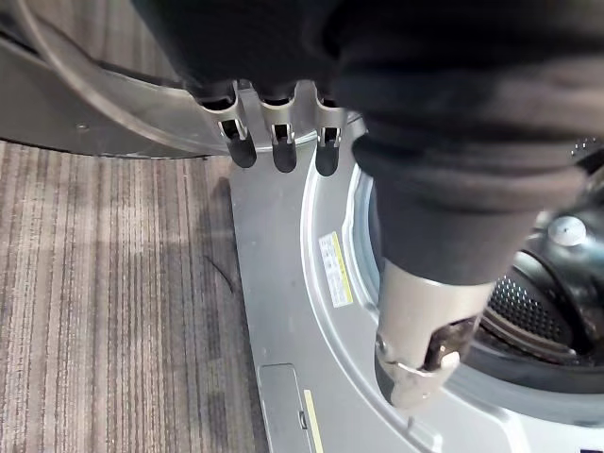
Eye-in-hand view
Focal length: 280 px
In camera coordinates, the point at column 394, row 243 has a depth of 67 mm.
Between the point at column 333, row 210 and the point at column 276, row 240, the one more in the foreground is the point at column 333, row 210.
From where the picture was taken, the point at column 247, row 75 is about 71 mm away.
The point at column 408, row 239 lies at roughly 63 mm from the camera.
